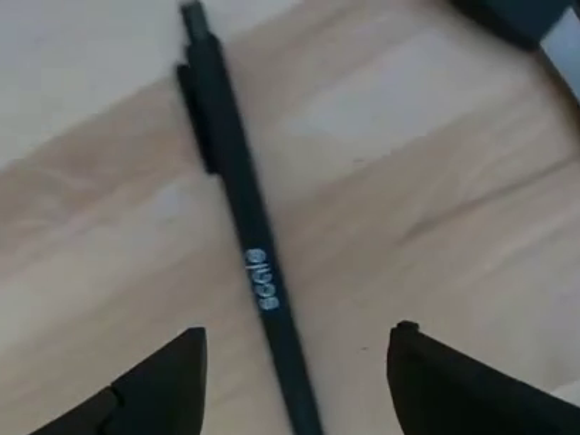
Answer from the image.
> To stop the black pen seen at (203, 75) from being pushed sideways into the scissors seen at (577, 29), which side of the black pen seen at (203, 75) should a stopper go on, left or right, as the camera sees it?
right
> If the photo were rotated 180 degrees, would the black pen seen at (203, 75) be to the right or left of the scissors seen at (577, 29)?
right
